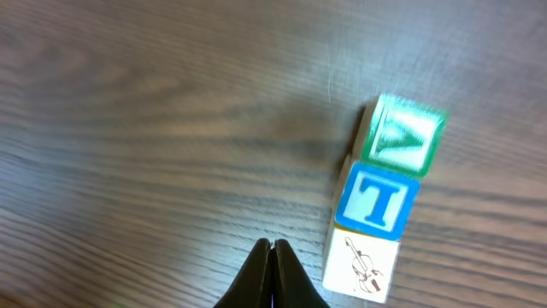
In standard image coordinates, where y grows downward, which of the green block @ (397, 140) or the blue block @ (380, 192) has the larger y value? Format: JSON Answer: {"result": "the blue block"}
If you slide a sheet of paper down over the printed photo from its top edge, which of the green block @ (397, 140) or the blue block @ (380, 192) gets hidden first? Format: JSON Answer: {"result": "the green block"}
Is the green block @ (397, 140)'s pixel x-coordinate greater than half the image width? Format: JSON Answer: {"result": "yes"}
